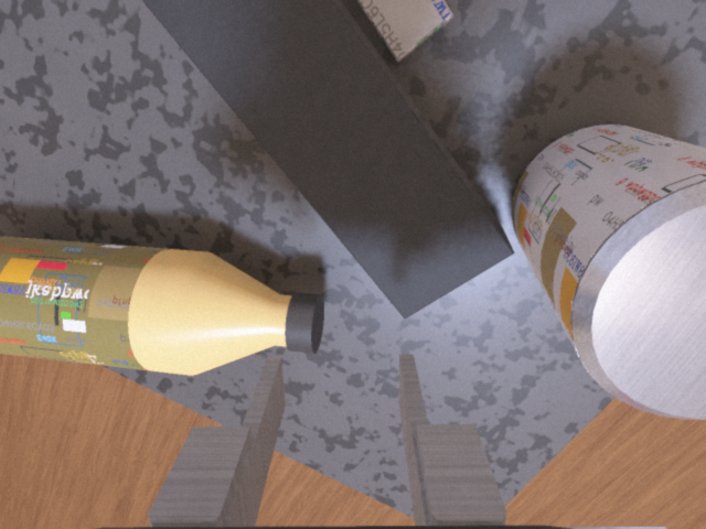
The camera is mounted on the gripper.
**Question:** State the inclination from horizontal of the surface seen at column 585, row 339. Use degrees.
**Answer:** 45°

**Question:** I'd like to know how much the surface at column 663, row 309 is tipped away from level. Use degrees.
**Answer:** 0°

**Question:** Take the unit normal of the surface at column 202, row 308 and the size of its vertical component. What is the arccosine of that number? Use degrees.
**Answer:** 43°

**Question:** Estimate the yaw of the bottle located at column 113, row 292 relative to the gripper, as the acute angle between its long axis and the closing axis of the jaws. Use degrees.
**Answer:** 2°

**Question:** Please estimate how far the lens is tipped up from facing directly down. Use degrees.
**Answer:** 25°

